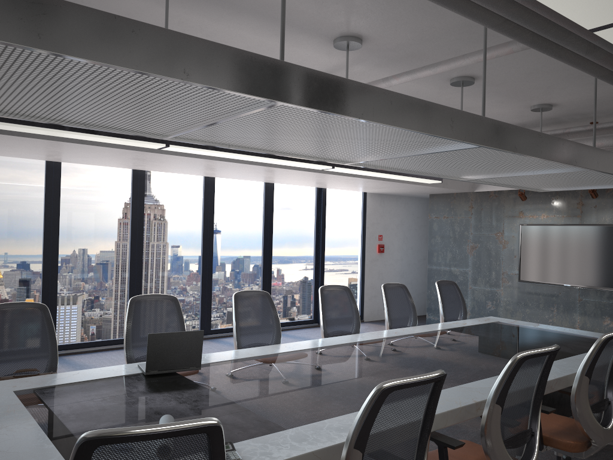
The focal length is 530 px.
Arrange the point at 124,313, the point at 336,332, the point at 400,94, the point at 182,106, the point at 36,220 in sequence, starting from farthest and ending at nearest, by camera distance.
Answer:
the point at 124,313
the point at 36,220
the point at 336,332
the point at 400,94
the point at 182,106

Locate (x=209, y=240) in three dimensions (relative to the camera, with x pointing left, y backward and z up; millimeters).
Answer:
(1546, -8436, -166)

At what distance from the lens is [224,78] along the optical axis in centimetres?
227

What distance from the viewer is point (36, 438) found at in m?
2.36

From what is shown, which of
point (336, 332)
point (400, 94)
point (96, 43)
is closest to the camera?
point (96, 43)

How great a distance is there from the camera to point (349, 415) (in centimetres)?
276

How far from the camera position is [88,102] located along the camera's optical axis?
264cm

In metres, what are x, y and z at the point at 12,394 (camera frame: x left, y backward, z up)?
(1.64, -2.96, -0.92)

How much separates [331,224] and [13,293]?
538cm

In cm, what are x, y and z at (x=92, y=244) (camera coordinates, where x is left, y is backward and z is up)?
(296, -734, -20)

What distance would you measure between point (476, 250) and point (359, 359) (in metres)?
6.07

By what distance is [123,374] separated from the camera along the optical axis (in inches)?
136

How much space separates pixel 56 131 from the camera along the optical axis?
4238 millimetres

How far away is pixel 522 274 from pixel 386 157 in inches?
218

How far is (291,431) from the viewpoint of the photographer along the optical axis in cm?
252

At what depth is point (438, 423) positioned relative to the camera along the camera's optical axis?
9.28 feet

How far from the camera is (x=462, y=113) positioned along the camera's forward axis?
3315 mm

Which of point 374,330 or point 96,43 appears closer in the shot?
point 96,43

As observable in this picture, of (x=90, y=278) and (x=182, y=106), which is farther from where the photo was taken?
(x=90, y=278)

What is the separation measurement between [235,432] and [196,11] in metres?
3.06

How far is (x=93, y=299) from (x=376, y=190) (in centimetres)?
523

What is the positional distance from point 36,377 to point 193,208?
16.8 ft

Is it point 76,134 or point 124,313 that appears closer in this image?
point 76,134
